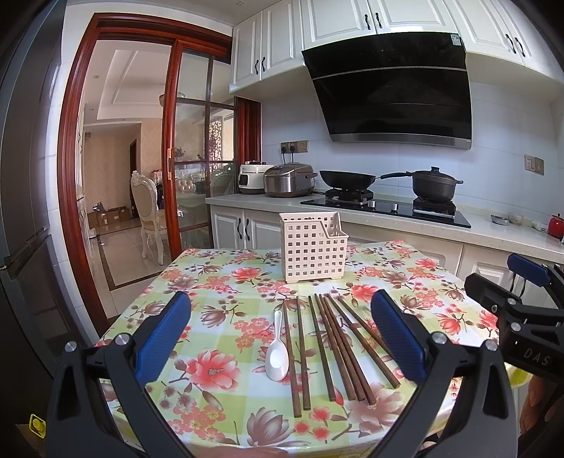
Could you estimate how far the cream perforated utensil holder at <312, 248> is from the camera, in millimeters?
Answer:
468 millimeters
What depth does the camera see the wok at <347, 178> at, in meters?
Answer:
0.999 meters
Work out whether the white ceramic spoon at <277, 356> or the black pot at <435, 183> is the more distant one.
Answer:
the black pot
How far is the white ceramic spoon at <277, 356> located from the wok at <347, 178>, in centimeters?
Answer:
91.5 centimeters
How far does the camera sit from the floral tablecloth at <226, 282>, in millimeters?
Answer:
493 millimeters
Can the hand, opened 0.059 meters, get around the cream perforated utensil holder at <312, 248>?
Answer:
no
